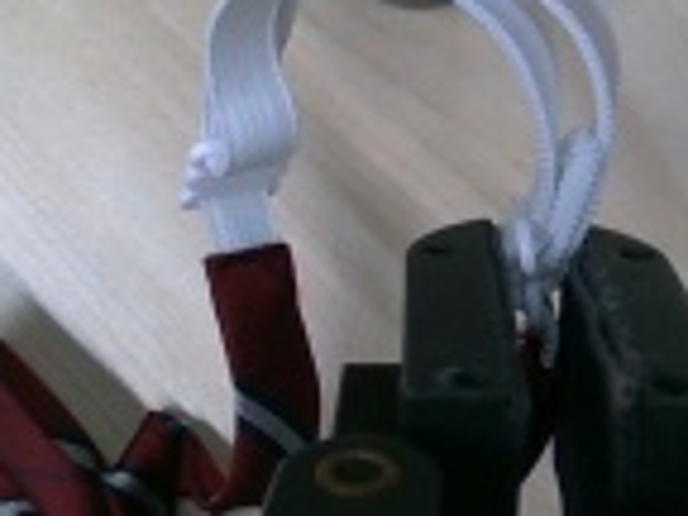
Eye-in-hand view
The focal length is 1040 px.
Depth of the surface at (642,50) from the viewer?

Approx. 18.3 centimeters

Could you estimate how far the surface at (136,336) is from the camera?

Approx. 20.3 centimeters

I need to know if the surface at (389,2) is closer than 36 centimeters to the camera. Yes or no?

Yes

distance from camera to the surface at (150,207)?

Approx. 20.3 centimeters

